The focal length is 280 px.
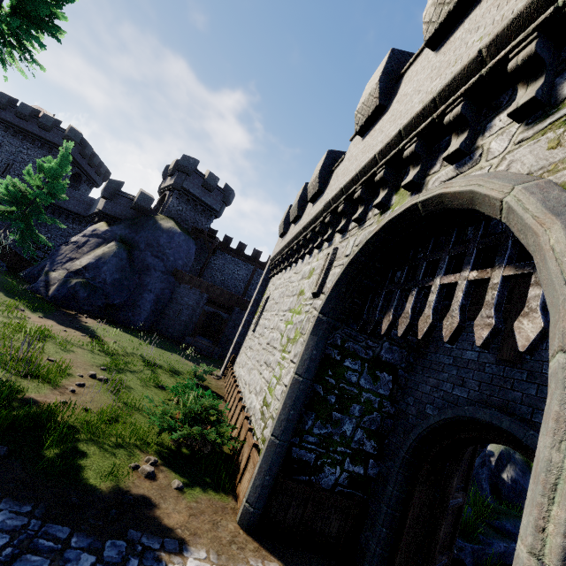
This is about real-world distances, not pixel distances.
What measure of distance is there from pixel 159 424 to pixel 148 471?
3.71ft

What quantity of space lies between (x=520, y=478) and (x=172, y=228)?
96.0 ft

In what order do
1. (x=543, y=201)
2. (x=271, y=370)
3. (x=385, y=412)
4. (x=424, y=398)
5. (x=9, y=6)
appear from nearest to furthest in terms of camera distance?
(x=543, y=201)
(x=424, y=398)
(x=385, y=412)
(x=271, y=370)
(x=9, y=6)

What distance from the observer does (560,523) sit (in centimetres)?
152

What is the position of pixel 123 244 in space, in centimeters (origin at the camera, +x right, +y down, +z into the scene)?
(-1330, -321, 2358)

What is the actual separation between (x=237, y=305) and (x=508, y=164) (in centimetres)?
2439

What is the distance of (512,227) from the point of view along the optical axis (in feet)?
9.06

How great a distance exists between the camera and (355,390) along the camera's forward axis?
666 centimetres

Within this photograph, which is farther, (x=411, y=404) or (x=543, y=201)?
(x=411, y=404)

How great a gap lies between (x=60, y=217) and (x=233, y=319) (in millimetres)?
27642

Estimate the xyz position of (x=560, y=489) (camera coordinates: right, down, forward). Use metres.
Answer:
(1.55, 1.16, 1.58)

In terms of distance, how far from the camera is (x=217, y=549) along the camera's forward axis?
489cm

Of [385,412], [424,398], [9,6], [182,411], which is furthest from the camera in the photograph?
[9,6]

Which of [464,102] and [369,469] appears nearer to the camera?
[464,102]

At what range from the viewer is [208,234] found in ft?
99.9

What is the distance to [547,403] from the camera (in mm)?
1903

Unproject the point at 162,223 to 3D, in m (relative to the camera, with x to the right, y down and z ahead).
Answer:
(-11.50, -5.69, 26.97)

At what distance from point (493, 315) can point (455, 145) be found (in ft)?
8.46

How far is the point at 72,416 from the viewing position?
23.3ft

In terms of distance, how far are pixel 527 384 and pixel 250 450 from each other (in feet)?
19.1

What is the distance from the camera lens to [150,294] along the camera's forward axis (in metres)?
23.7

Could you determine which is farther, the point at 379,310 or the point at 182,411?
the point at 182,411

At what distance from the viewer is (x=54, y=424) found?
6.32 meters
